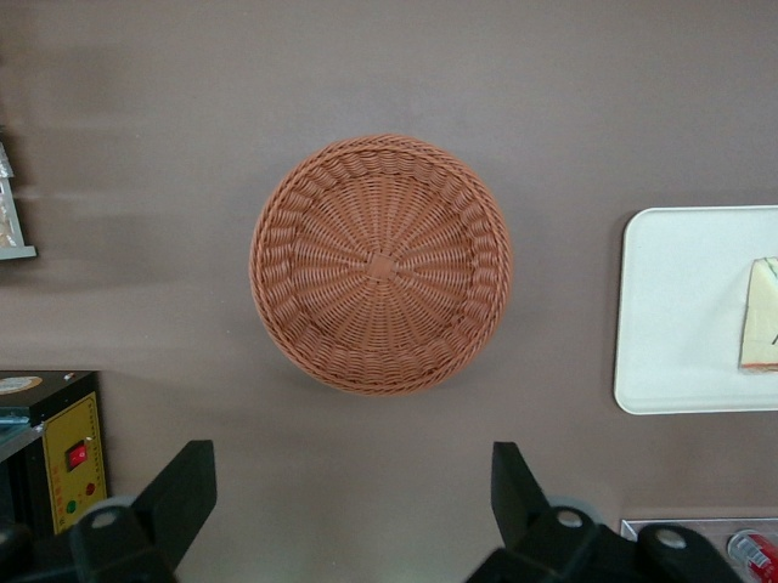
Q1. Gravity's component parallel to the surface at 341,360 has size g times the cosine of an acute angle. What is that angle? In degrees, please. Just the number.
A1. 38

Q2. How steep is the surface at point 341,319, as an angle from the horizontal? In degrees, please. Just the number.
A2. 1

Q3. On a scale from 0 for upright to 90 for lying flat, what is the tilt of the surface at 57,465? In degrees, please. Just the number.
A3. 1

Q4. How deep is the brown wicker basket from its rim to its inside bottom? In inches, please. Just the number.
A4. 2

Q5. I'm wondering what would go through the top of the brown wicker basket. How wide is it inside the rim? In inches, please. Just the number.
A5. 11

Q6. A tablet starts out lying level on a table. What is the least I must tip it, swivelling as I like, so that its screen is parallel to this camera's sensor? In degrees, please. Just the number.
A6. 9

